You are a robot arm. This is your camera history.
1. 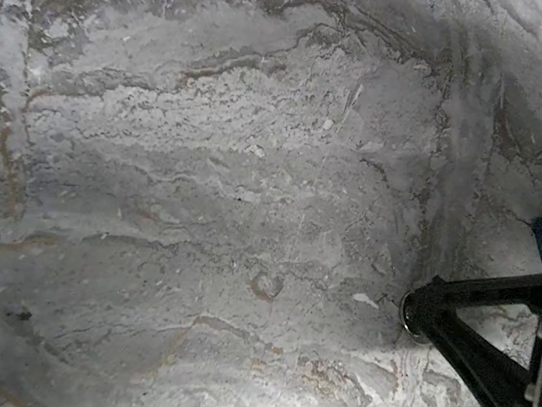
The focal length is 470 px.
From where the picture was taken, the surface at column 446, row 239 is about 246mm away.
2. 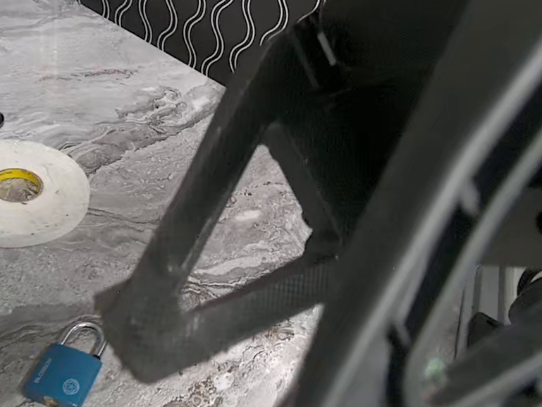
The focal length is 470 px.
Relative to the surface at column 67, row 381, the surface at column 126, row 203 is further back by 151mm.
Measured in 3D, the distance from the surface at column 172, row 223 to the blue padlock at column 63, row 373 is 260mm.
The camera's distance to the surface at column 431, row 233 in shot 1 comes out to 241mm.
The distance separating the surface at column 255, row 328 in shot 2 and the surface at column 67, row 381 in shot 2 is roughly 249mm.
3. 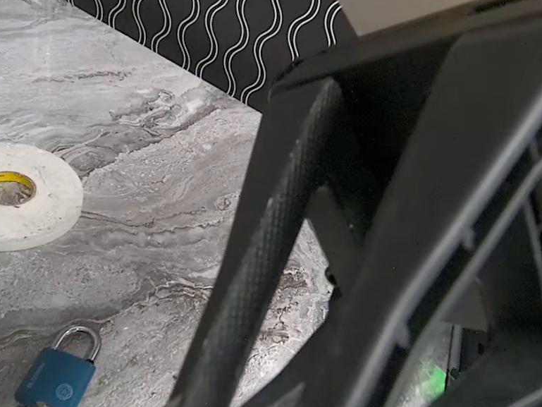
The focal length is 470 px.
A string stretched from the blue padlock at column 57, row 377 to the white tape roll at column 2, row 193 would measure 183mm.
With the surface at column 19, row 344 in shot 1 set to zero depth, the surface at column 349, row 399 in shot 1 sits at 50mm.
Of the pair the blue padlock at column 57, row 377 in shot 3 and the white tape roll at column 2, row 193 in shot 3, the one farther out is the white tape roll.
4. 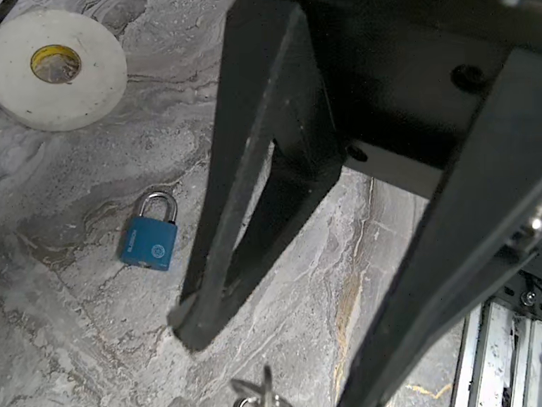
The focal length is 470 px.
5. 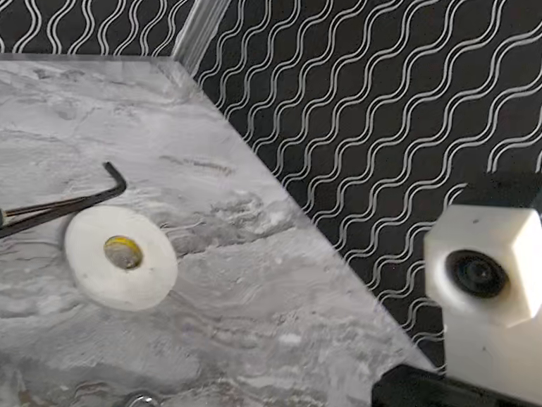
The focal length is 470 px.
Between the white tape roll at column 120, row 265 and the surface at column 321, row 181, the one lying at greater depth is the surface at column 321, row 181.
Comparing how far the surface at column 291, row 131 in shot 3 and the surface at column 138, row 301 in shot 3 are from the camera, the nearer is the surface at column 291, row 131 in shot 3.
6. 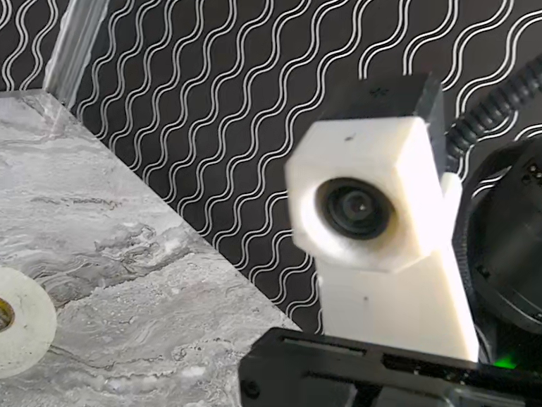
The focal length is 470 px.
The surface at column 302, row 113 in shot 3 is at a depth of 101mm.
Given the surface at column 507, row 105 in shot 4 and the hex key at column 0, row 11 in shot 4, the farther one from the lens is the hex key at column 0, row 11 in shot 4.
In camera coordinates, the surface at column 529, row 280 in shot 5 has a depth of 143mm.
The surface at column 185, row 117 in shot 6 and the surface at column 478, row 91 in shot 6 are 425mm apart.
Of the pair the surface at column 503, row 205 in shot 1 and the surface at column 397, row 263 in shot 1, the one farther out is the surface at column 503, row 205 in shot 1.
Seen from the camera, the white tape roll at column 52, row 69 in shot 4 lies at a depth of 433mm.
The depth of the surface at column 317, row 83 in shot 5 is 756mm.
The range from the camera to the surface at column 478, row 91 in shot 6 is 562mm.
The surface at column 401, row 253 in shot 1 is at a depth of 231mm.
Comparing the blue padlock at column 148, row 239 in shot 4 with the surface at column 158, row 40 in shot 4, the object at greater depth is the surface at column 158, row 40 in shot 4.
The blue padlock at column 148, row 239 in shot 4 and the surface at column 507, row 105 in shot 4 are 312mm apart.
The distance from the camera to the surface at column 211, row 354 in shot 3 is 79mm.
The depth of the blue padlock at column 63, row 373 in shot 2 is 305mm.
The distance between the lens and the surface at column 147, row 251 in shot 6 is 638mm.
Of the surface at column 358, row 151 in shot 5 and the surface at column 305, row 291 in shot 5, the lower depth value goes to the surface at column 305, row 291 in shot 5.
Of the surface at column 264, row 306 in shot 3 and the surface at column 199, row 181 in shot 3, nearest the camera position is the surface at column 264, row 306 in shot 3.
